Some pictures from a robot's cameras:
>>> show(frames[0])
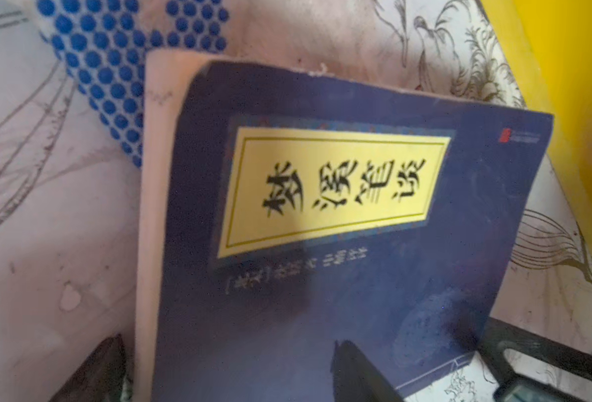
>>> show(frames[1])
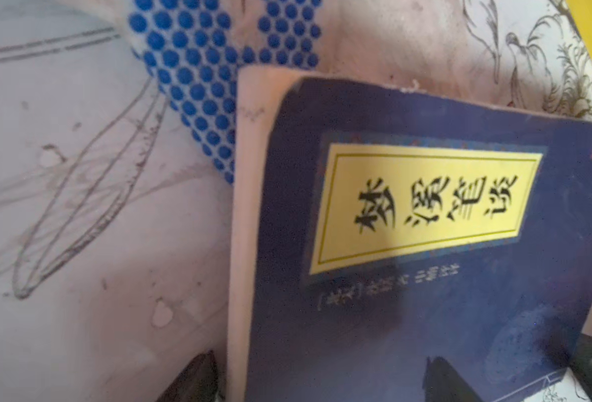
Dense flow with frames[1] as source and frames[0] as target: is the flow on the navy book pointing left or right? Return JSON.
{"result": "left"}
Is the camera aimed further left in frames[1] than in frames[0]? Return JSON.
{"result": "yes"}
